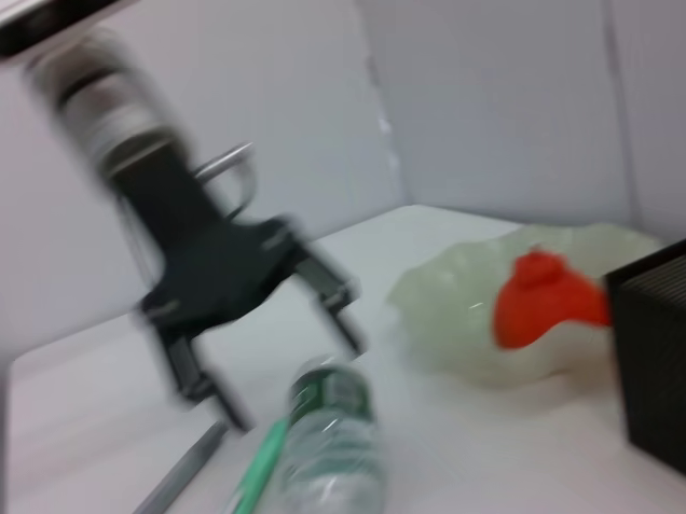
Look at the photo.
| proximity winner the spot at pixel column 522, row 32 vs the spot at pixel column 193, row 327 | The spot at pixel column 193, row 327. |
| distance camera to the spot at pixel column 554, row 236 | 22.9 inches. |
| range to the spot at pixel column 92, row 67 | 15.0 inches. |
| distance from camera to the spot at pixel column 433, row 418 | 17.8 inches. |
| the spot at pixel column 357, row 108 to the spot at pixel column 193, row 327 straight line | 25.2 inches. |
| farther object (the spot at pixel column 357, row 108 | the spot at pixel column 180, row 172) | The spot at pixel column 357, row 108. |
